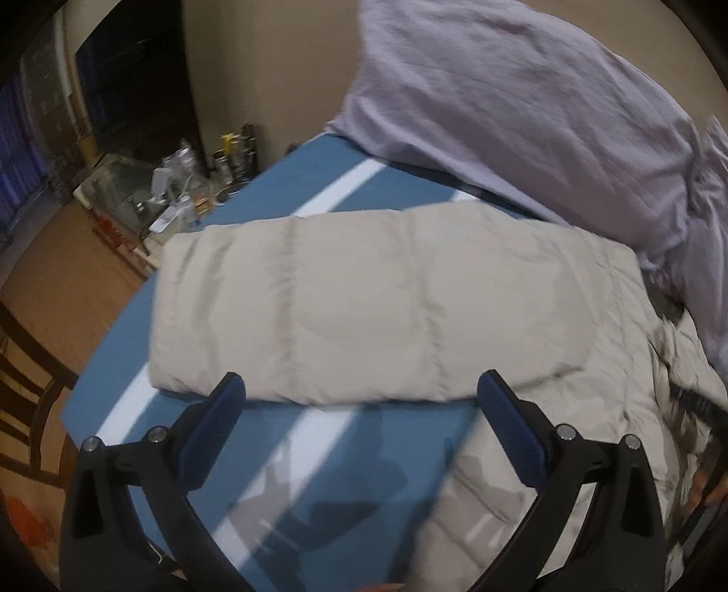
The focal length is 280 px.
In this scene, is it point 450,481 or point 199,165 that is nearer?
point 450,481

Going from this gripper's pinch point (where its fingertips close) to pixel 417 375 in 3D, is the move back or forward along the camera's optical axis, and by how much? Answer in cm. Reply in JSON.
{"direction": "forward", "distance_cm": 4.5}

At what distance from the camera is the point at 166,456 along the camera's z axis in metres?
0.06

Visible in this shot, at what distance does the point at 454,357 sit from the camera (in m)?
0.18

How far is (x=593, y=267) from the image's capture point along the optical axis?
254 mm

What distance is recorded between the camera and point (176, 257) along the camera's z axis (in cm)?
18.8

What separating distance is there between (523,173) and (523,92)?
11.0 centimetres

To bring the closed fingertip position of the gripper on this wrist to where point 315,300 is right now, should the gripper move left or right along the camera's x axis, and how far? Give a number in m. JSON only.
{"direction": "left", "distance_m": 0.034}

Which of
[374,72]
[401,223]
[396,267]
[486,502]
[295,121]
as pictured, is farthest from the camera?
[295,121]

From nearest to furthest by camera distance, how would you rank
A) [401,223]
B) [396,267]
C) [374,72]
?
1. [396,267]
2. [401,223]
3. [374,72]

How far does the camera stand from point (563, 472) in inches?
1.85

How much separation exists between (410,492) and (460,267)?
0.17m

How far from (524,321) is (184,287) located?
0.843 ft

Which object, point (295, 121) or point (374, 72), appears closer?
point (374, 72)

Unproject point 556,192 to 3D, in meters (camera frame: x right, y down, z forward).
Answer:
(0.260, -0.141, 0.290)

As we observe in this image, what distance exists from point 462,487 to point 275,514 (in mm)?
120

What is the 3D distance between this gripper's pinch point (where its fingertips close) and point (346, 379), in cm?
4.6

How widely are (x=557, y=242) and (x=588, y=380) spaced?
0.16 m

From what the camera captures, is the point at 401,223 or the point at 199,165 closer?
the point at 401,223

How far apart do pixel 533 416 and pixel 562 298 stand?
0.588 feet

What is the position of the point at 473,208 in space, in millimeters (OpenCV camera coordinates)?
(112, -89, 255)

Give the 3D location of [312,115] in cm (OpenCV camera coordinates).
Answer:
(-12.0, -44.1, 56.5)

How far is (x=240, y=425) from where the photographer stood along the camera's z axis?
16.6 cm

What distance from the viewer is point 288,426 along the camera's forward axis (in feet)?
0.56

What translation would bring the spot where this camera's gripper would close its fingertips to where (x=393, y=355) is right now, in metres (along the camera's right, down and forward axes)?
(0.021, 0.003, 0.050)

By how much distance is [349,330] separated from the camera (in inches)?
7.39

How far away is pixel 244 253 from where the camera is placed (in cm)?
20.8
